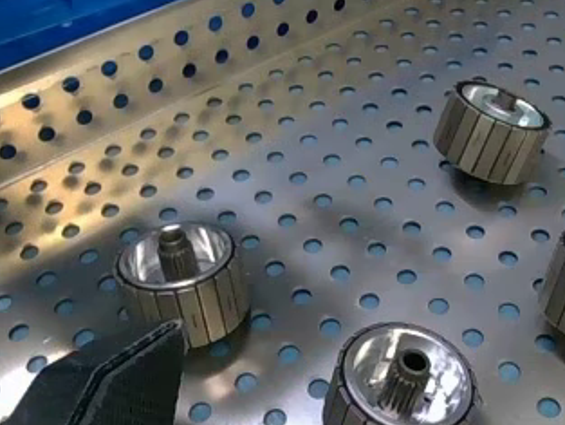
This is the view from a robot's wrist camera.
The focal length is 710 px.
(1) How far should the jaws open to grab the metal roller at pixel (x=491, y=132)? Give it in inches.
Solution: 1.4 inches
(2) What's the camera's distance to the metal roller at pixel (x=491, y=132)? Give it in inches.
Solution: 9.2 inches
